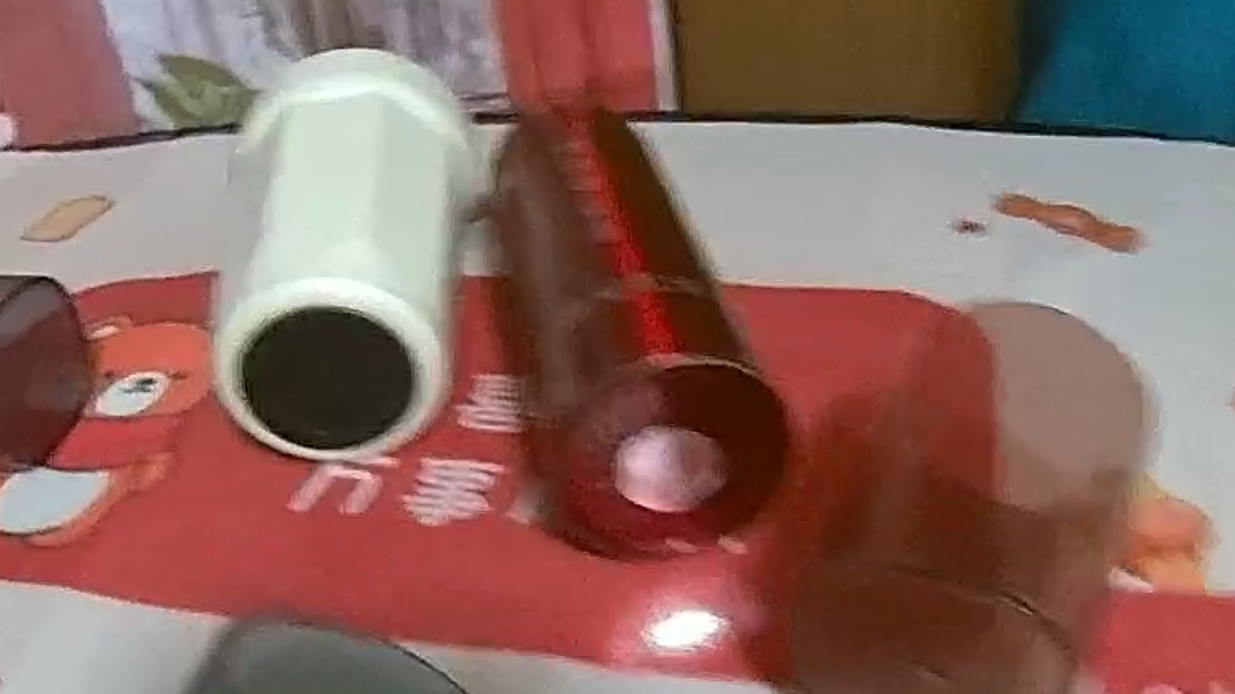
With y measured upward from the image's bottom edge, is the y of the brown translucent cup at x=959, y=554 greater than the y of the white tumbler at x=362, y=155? No.
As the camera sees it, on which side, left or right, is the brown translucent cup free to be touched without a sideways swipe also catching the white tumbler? Right.
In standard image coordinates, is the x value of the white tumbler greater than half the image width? No.
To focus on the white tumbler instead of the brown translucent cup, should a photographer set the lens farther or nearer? Farther.
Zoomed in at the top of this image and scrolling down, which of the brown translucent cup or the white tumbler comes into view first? The white tumbler.
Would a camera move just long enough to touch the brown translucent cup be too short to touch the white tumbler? Yes.
